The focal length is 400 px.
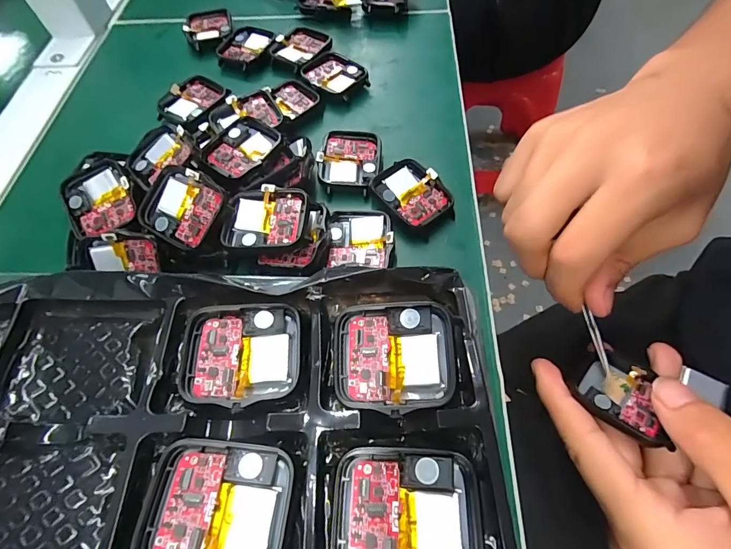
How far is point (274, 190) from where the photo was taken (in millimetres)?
207

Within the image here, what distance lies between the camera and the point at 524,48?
68.9 centimetres

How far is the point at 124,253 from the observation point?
20.2 centimetres

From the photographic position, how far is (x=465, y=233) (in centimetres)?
22.6

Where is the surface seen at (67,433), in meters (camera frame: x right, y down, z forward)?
(-0.101, 0.054, 0.135)

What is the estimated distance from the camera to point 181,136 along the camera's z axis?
222mm

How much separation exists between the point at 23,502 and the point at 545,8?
80.7 cm

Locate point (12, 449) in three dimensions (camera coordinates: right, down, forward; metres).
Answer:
(-0.118, 0.058, 0.132)

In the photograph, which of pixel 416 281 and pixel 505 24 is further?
pixel 505 24

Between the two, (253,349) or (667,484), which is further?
(667,484)

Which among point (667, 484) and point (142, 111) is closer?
point (667, 484)

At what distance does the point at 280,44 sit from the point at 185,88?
8.0 centimetres

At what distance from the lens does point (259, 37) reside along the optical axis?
31.3 centimetres

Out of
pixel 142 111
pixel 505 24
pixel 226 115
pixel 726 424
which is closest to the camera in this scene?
pixel 726 424

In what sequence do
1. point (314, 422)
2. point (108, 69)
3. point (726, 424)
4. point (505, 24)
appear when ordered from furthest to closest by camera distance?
point (505, 24)
point (108, 69)
point (726, 424)
point (314, 422)

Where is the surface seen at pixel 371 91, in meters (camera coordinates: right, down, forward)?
(0.004, -0.133, 0.288)

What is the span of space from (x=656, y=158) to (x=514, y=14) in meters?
0.604

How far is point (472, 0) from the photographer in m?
0.603

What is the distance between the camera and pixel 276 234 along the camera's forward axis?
0.650ft

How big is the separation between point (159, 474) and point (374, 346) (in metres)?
0.079

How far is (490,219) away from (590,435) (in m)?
0.986

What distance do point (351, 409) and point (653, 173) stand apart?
0.484 ft

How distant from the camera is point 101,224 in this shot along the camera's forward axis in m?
0.219
